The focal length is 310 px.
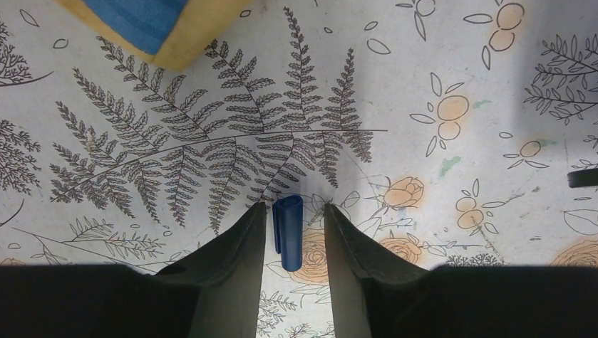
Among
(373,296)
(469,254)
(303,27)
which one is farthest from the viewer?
(469,254)

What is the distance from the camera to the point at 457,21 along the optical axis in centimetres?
11.2

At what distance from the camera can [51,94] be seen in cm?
12.7

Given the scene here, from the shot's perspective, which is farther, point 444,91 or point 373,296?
point 444,91

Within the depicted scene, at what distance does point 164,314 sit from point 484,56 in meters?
0.13

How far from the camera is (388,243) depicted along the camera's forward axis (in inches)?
6.29

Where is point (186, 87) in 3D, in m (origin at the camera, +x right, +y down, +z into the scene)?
(-0.046, -0.033, 0.124)

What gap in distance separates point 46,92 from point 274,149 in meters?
0.10

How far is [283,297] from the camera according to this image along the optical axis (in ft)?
0.59

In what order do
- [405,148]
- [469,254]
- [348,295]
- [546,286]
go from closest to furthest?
[546,286]
[348,295]
[405,148]
[469,254]

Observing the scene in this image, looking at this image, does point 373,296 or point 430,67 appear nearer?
point 373,296

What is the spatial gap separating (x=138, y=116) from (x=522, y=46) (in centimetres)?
15.6

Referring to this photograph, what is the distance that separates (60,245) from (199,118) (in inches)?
4.42

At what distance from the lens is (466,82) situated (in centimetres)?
12.2

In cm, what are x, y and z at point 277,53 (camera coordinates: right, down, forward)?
(-0.8, -4.5, 11.8)

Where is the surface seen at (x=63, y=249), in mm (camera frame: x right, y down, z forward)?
(-128, 44, 166)

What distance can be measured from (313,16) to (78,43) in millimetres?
91

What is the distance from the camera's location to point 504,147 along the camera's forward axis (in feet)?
0.44

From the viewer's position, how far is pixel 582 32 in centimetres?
11.3

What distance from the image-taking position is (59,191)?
0.15m

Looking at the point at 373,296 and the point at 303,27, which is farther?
the point at 303,27

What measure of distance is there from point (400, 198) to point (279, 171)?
59 mm

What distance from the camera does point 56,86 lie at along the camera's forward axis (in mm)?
125
